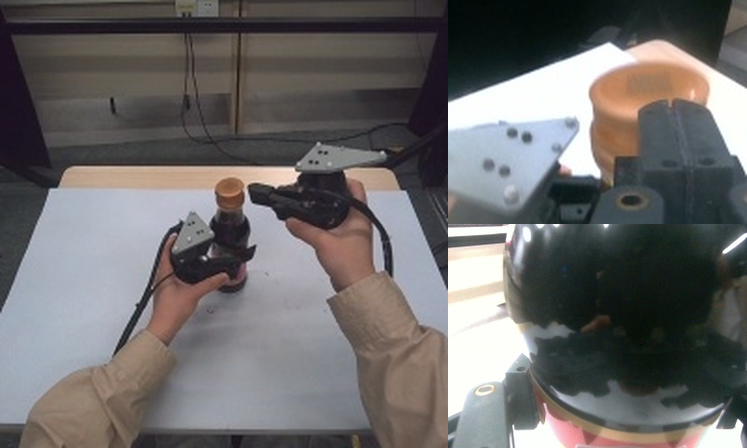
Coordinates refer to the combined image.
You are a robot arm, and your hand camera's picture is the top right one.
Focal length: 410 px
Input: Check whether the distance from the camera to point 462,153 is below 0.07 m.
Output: No
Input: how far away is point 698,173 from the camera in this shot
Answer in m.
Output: 0.080 m
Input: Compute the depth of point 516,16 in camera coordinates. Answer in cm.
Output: 107.9 cm
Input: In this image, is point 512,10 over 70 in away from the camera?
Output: No
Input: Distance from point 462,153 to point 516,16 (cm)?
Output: 96.4 cm
